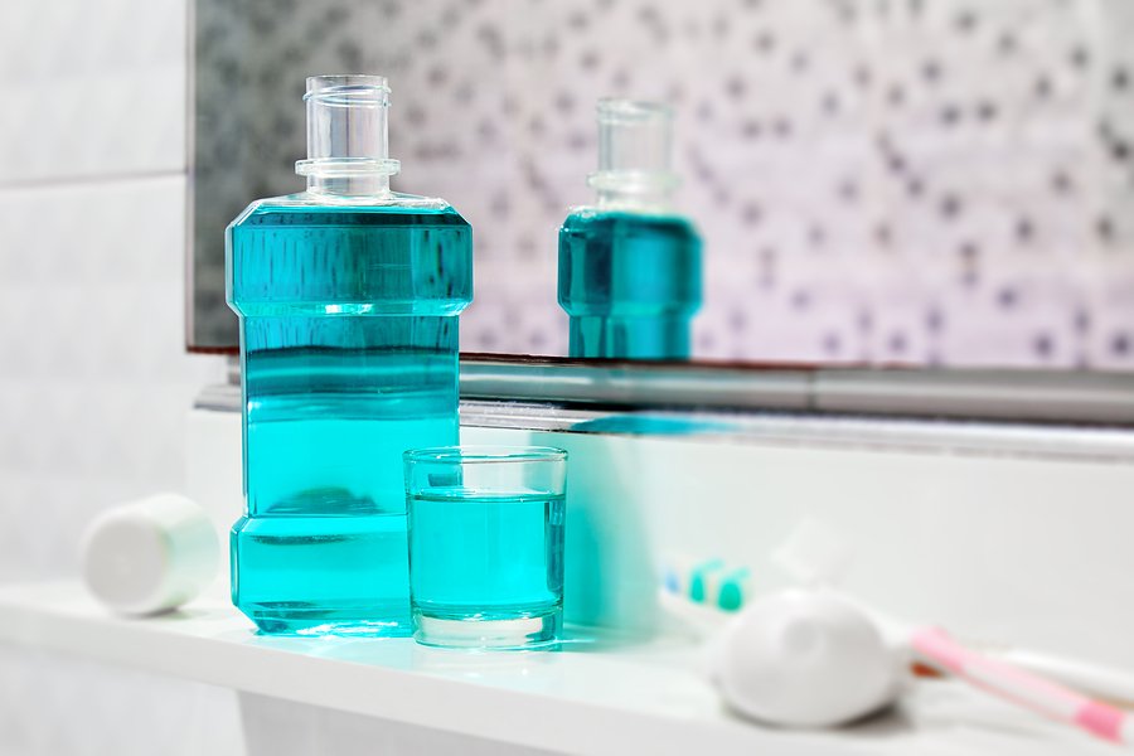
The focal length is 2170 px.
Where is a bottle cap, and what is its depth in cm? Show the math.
Pixel: (150, 555)
Edge pixels: (83, 576), (214, 533)
Span in pixels = sqrt((214 - 83)^2 + (576 - 533)^2) = 138 px
Physical span ≈ 4.8 cm
Depth = focal length * physical span / span in pixels = 2170 * 4.8 / 138 = 75.5 cm
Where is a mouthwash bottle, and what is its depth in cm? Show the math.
Pixel: (339, 371)
Edge pixels: (320, 631), (366, 76)
Span in pixels = sqrt((366 - 320)^2 + (631 - 76)^2) = 557 px
Physical span ≈ 18.9 cm
Depth = focal length * physical span / span in pixels = 2170 * 18.9 / 557 = 73.6 cm
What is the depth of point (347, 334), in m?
0.737
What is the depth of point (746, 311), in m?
0.697
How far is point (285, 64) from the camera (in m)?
0.843
